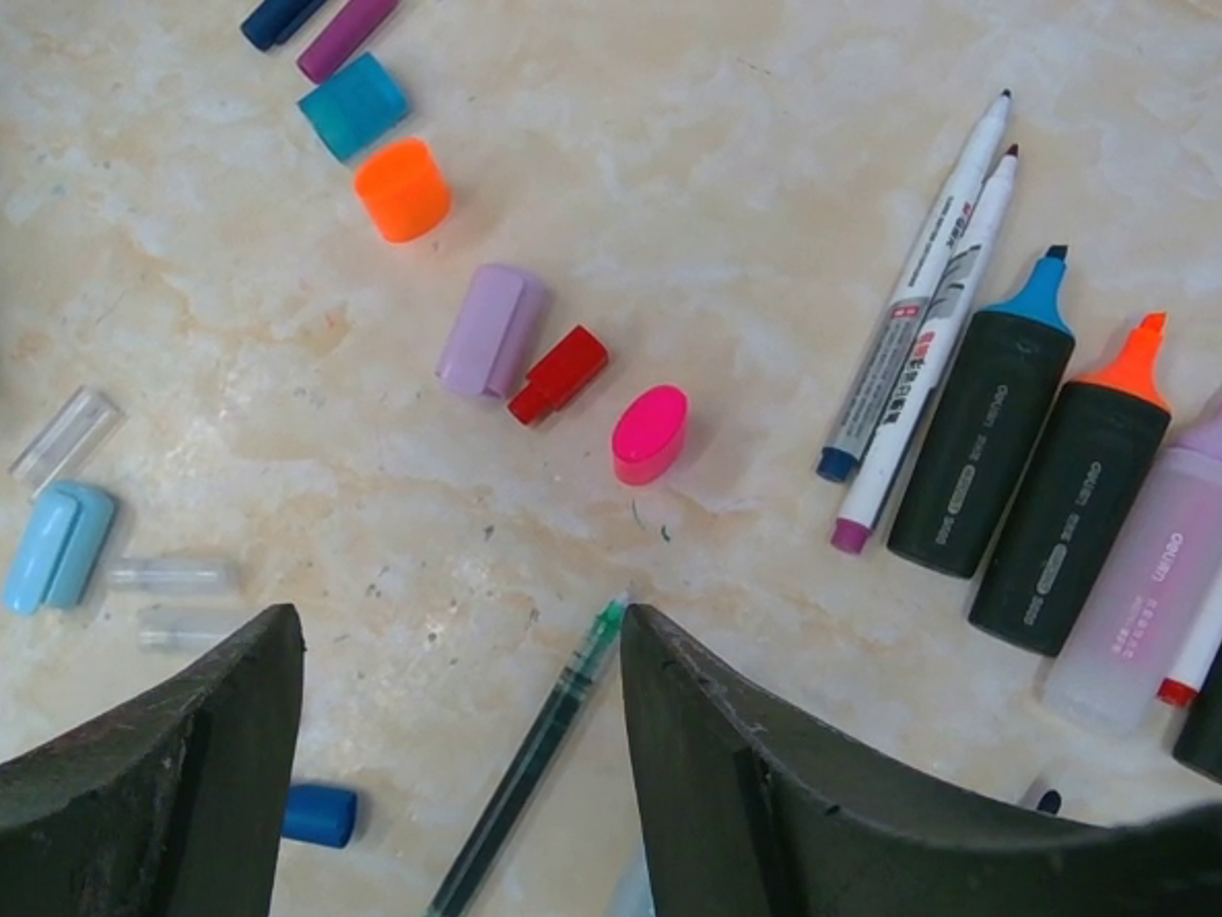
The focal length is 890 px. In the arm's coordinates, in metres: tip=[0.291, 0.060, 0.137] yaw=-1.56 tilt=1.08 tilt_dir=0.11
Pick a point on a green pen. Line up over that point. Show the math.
Green pen: at (538, 751)
Where the gripper would land: (538, 650)
Error right in the image ≈ 0.001 m
Error up in the image ≈ -0.030 m
Image right, in the arm's axes = (cos(yaw), sin(yaw)) = (cos(-1.56), sin(-1.56)) = (0.011, -1.000)
Image up, in the arm's axes = (-sin(yaw), cos(yaw)) = (1.000, 0.011)
Move = error right × image right + error up × image up = 0.001 × (0.011, -1.000) + (-0.030) × (1.000, 0.011) = (-0.030, -0.001) m
Target = tip + move = (0.291, 0.060) + (-0.030, -0.001) = (0.261, 0.059) m
Length of the move = √((-0.030)² + (-0.001)²) = 0.030 m
Already lined up (within 0.02 m)? 0.030 ≥ 0.02, so no
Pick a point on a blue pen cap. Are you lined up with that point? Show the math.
Blue pen cap: at (355, 108)
Where the gripper would land: (538, 650)
Error right in the image ≈ -0.059 m
Error up in the image ≈ 0.179 m
Image right, in the arm's axes = (cos(yaw), sin(yaw)) = (cos(-1.56), sin(-1.56)) = (0.011, -1.000)
Image up, in the arm's axes = (-sin(yaw), cos(yaw)) = (1.000, 0.011)
Move = error right × image right + error up × image up = -0.059 × (0.011, -1.000) + 0.179 × (1.000, 0.011) = (0.178, 0.061) m
Target = tip + move = (0.291, 0.060) + (0.178, 0.061) = (0.469, 0.121) m
Length of the move = √(0.178² + 0.061²) = 0.188 m
Lined up (within 0.02 m)? 0.188 ≥ 0.02, so no
